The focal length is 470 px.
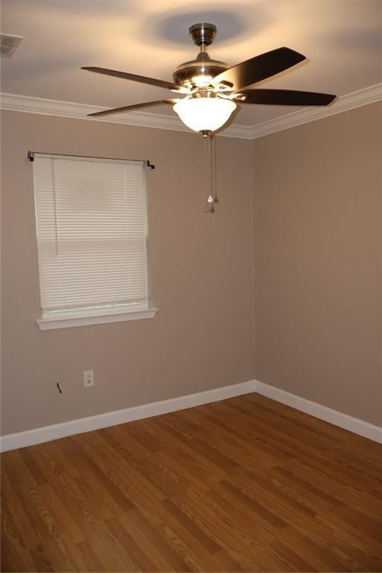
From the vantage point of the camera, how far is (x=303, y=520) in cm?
246

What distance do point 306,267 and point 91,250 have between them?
1.73 meters

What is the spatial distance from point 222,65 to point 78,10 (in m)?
0.66

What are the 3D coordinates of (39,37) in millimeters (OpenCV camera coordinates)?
(-733, -1201, 2256)

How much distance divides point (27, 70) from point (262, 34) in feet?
4.41

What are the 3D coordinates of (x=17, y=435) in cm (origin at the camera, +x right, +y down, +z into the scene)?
(-125, 107, 336)

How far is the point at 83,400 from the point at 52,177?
5.56 ft

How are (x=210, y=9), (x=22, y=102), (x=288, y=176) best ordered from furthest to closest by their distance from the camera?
(x=288, y=176), (x=22, y=102), (x=210, y=9)

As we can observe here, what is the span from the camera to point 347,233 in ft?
11.3

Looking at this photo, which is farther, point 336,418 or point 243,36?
point 336,418

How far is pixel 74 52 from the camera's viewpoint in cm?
243

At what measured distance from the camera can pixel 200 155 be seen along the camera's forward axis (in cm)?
402

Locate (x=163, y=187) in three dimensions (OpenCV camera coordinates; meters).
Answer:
(-0.23, -0.81, 3.84)

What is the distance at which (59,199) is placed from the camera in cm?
344

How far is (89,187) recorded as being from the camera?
3543 mm

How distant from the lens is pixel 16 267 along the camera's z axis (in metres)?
3.29

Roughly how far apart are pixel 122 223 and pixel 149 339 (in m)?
0.98

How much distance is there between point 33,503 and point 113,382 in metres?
1.20

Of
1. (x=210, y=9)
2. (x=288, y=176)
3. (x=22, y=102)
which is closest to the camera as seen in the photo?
(x=210, y=9)

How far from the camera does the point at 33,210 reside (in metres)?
3.32

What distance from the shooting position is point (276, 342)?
13.8 ft

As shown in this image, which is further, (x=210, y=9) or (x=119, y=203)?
(x=119, y=203)
